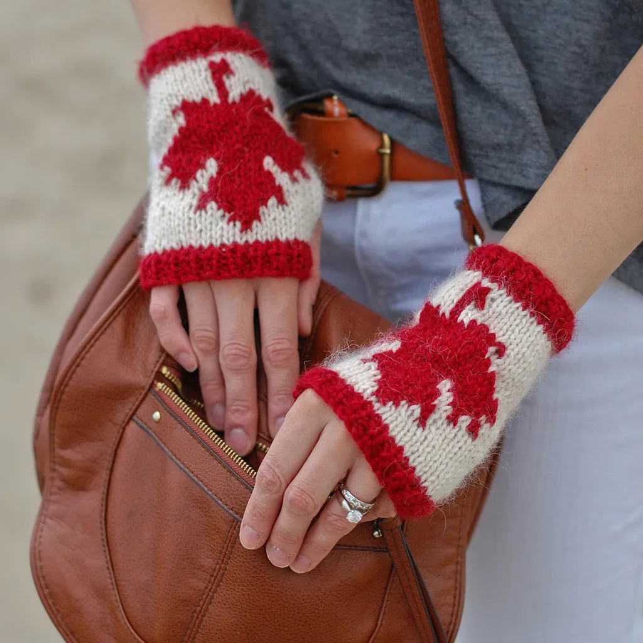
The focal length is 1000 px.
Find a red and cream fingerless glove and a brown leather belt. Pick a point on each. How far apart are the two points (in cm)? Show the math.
Red and cream fingerless glove: pixel (448, 376), depth ≈ 47.3 cm
Brown leather belt: pixel (356, 152), depth ≈ 57.9 cm
Gap across the image ≈ 12.9 cm
Depth gap = 57.9 - 47.3 = 10.6 cm
Distance = √(gap across the image² + depth gap²) = √(12.9² + 10.6²) = 16.7 cm
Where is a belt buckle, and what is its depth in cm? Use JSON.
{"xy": [380, 151], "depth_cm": 57.4}
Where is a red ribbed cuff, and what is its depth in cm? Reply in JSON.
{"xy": [228, 262], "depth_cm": 51.8}
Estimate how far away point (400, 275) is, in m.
0.611
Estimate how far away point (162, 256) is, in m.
0.529
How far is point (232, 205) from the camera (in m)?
0.522
